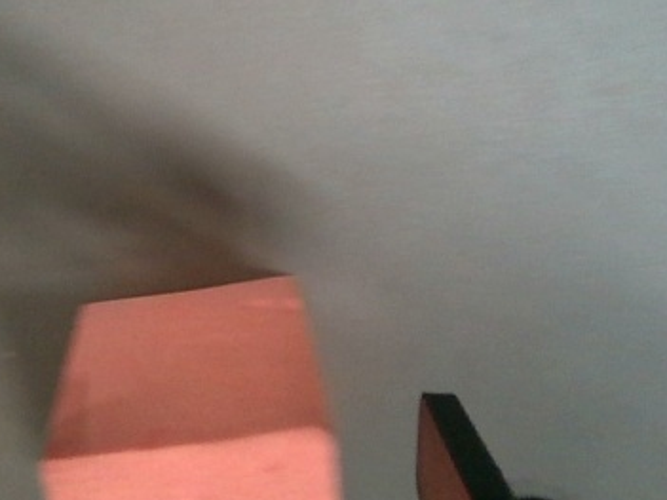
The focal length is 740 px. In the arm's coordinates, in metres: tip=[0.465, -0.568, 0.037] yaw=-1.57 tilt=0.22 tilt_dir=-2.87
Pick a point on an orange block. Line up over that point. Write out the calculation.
Orange block: at (190, 466)
Going straight down, the gripper lands at: (202, 435)
Offset right in the image ~ -0.002 m
Offset up in the image ~ 0.013 m (measured parallel to the ground, though from here the point appears below the landing spot)
Image right, in the arm's axes = (cos(yaw), sin(yaw)) = (cos(-1.57), sin(-1.57)) = (0.001, -1.000)
Image up, in the arm's axes = (-sin(yaw), cos(yaw)) = (1.000, 0.001)
Move = offset right * image right + offset up * image up = -0.002 * (0.001, -1.000) + 0.013 * (1.000, 0.001) = (0.013, 0.002) m
Goal = tip + move = (0.465, -0.568) + (0.013, 0.002) = (0.478, -0.566) m
Length of the move = sqrt(0.013**2 + 0.002**2) = 0.013 m
Lined up before the move (within 0.02 m)? 0.013 < 0.02, so yes
